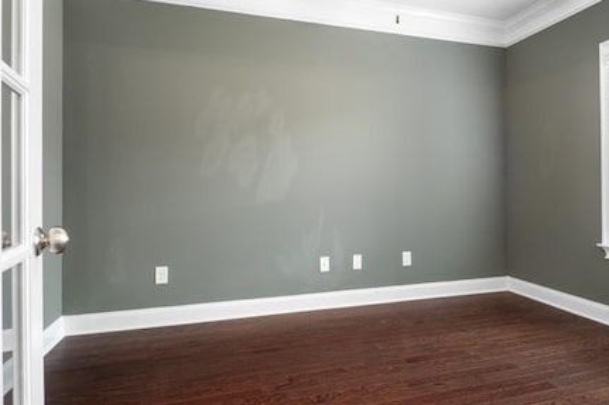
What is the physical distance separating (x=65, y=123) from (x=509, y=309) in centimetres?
366

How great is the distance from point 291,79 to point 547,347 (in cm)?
268

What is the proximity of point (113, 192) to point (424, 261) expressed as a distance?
2608mm

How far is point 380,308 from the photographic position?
3.29m

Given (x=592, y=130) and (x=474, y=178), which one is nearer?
(x=592, y=130)

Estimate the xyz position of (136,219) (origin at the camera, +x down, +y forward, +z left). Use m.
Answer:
(0.12, 3.02, 1.21)

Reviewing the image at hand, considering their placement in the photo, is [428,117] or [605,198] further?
[428,117]

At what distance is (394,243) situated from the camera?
11.4ft

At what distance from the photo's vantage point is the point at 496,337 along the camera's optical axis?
258 centimetres

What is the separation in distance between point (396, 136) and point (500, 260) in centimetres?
163

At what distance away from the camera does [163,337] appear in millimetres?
2818

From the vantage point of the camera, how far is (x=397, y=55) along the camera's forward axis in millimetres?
3449

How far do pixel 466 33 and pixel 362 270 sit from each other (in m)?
2.46

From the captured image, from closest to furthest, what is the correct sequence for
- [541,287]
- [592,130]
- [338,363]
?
1. [338,363]
2. [592,130]
3. [541,287]

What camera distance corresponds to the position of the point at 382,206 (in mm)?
3452

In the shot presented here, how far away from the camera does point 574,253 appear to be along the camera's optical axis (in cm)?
298

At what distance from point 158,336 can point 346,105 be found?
228 cm

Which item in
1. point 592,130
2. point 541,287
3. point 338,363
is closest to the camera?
point 338,363

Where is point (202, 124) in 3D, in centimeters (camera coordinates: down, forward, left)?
(-60, 308, 76)

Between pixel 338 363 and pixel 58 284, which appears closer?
pixel 338 363

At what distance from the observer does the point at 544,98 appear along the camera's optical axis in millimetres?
3216

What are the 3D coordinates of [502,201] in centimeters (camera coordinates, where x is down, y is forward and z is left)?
(-2, 371, -197)

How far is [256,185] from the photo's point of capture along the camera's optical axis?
3189mm
